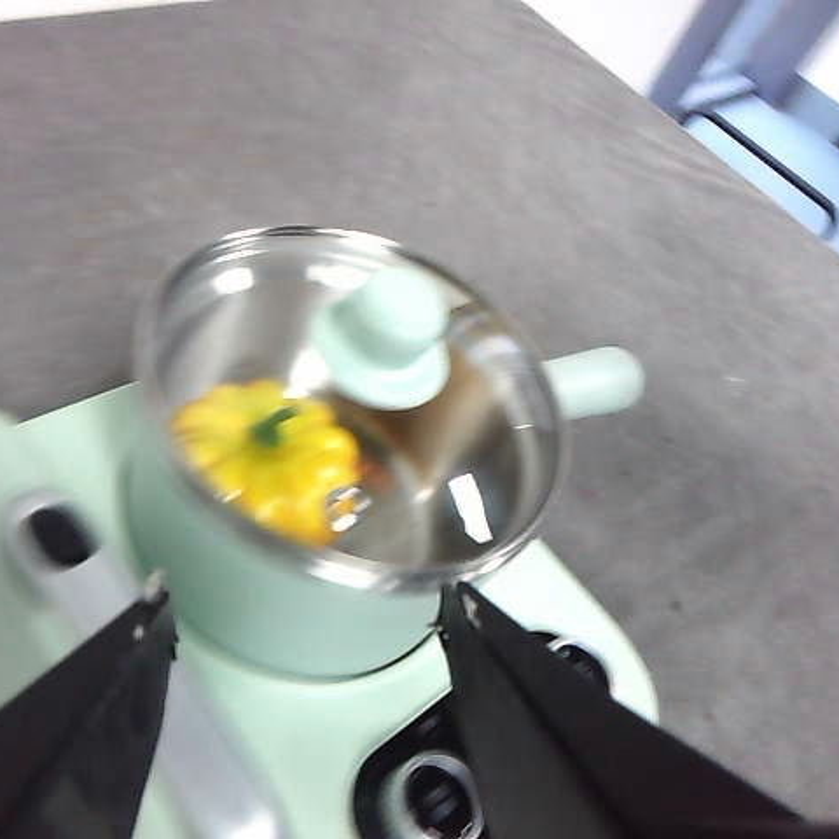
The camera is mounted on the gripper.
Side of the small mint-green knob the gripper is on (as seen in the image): left
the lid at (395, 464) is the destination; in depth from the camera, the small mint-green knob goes farther
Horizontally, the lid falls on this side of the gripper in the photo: right
